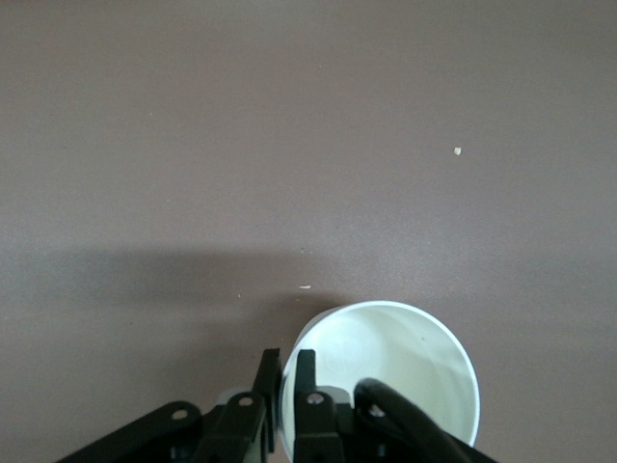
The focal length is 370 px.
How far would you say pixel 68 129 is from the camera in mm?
224

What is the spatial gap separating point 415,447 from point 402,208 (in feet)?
0.495

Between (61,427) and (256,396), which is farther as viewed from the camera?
(61,427)

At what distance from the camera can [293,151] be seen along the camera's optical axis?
22.6 centimetres

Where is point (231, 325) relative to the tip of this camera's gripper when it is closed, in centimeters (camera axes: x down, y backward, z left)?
(-0.7, -5.0, 3.5)

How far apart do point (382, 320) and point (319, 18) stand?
0.189 metres

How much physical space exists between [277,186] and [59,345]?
15.4 centimetres

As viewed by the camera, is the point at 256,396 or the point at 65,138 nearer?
the point at 256,396

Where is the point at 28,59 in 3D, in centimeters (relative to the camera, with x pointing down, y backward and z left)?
(-10.7, -22.8, 17.4)

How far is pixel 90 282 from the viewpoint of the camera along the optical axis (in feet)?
0.702

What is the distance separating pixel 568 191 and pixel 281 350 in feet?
0.656

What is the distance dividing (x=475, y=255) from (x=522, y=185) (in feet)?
0.174

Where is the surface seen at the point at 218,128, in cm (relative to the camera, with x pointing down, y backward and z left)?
(-6.3, -22.6, 5.6)

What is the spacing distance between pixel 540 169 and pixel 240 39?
20.4cm

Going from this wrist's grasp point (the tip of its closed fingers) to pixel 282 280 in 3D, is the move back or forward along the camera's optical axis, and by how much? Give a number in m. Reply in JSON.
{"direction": "forward", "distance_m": 0.054}

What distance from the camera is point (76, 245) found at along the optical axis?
21.6 cm

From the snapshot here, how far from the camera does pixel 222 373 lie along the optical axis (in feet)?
0.692

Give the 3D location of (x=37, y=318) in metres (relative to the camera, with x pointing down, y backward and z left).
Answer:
(0.049, -0.211, 0.156)

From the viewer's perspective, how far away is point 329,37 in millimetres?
235

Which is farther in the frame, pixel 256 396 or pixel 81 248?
pixel 81 248

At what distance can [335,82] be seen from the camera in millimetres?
232

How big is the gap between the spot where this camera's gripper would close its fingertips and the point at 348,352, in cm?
4.8

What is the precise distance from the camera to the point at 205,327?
21.3cm

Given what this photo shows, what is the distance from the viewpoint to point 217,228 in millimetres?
220

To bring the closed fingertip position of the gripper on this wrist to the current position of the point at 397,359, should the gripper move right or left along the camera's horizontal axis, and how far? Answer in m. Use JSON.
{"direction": "right", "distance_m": 0.055}
